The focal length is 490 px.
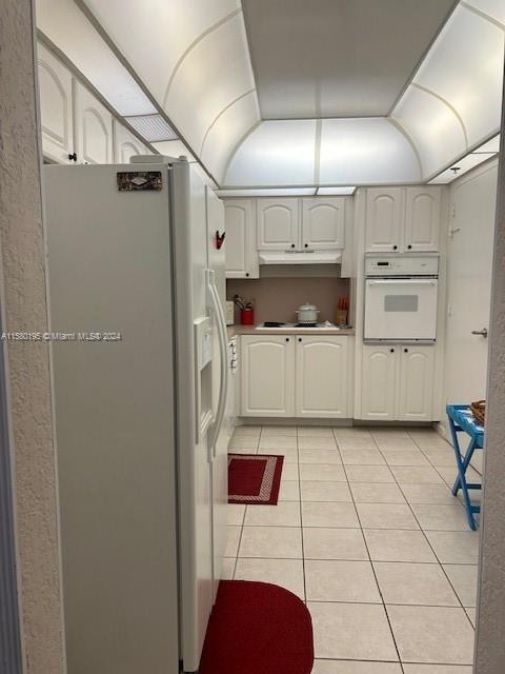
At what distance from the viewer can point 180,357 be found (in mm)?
1519

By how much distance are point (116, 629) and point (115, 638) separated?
3cm

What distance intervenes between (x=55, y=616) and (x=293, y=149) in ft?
14.0

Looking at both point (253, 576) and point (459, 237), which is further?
point (459, 237)

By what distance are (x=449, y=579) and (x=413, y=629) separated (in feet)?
1.44

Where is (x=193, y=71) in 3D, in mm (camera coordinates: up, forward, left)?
(1559, 2861, 349)

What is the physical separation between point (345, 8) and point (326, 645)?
9.85 feet

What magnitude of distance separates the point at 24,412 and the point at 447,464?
3.68m

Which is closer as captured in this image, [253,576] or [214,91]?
[253,576]

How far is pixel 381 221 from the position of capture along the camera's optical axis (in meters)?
4.43

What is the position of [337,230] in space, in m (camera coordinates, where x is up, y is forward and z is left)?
(1.03, 4.72, -0.82)

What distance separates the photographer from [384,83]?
3.49m

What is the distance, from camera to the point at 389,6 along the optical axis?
2.52 meters

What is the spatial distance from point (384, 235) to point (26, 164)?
4039 millimetres

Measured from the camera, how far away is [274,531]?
2.82 metres

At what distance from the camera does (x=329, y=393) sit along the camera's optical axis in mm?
4668

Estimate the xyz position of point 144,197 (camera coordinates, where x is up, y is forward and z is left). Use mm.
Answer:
(420, 1470, 325)

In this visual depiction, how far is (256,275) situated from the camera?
4863 millimetres

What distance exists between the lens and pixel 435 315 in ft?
14.5

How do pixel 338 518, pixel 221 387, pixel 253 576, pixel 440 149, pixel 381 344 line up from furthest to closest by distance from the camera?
pixel 381 344 → pixel 440 149 → pixel 338 518 → pixel 253 576 → pixel 221 387

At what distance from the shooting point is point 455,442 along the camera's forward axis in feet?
9.95

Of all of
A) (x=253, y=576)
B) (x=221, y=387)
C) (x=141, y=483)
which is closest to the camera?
(x=141, y=483)

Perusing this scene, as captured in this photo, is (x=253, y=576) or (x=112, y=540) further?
(x=253, y=576)
